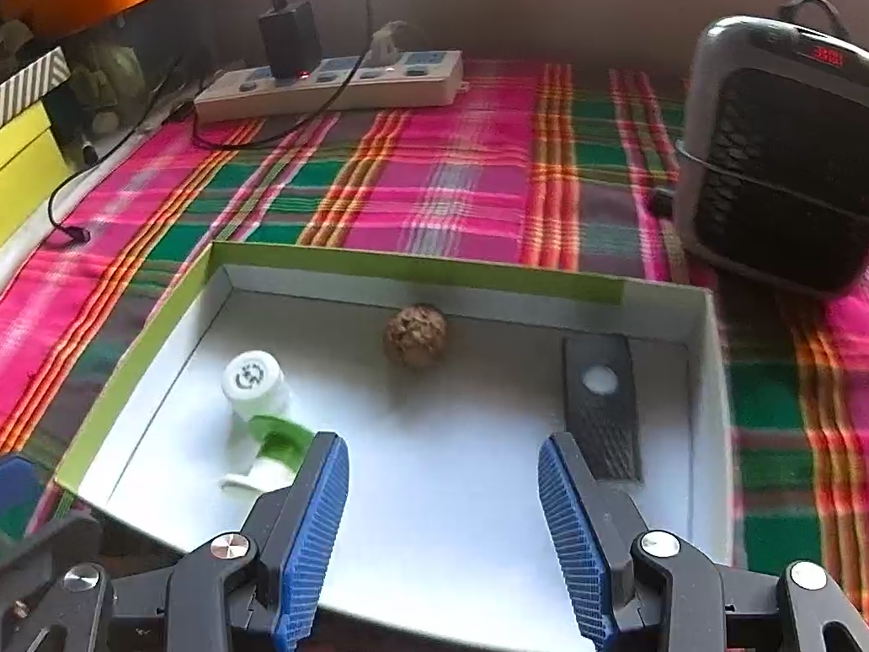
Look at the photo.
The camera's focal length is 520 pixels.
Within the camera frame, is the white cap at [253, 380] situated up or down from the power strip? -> Down.
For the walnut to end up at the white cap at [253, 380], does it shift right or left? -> Left.
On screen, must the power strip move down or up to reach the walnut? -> Down.
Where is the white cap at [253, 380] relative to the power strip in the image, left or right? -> Left.
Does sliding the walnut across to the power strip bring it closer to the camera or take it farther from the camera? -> Farther.
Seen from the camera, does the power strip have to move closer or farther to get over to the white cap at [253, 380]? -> Closer.
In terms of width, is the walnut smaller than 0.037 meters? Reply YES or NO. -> YES.
